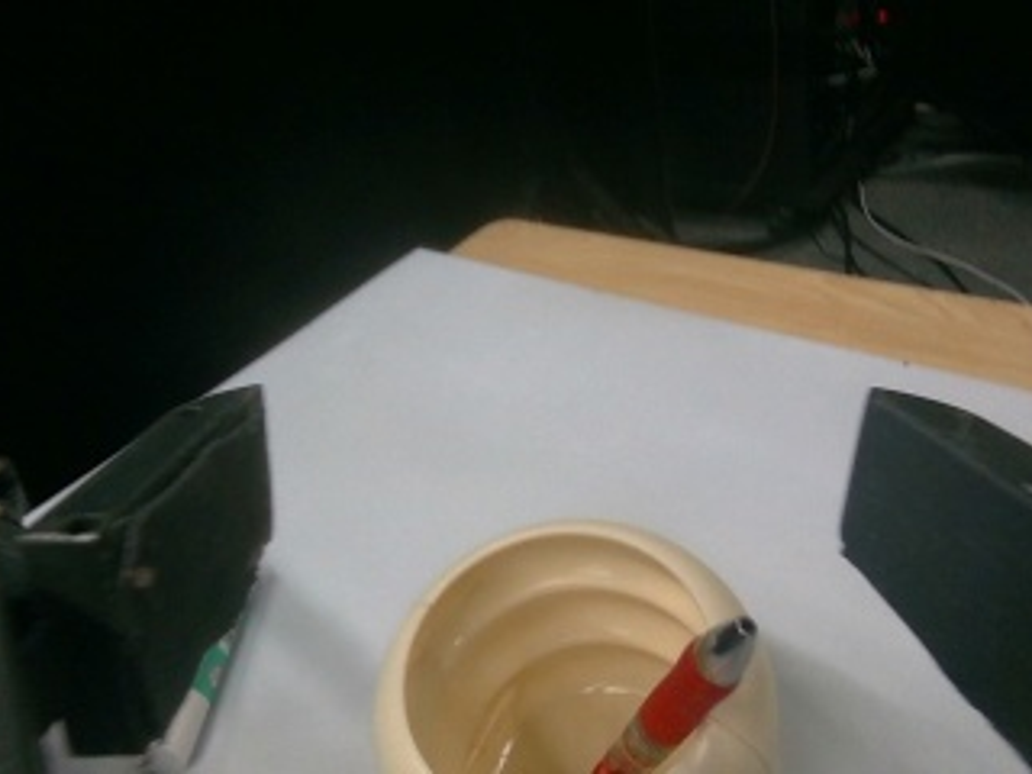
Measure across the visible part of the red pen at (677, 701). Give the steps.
Actual span: about 1.1 cm
Edge pixels: (660, 684), (698, 722)
Span in pixels = sqrt((698 - 660)^2 + (722 - 684)^2) = 54 px
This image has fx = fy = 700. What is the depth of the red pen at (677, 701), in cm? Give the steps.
Depth = focal length * actual span / span in pixels = 700 * 1.1 / 54 = 14.3 cm
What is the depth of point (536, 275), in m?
0.529
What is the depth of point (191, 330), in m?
1.020
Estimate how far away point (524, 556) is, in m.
0.212
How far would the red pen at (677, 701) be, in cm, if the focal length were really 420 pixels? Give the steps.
Depth = focal length * actual span / span in pixels = 420 * 1.1 / 54 = 8.6 cm
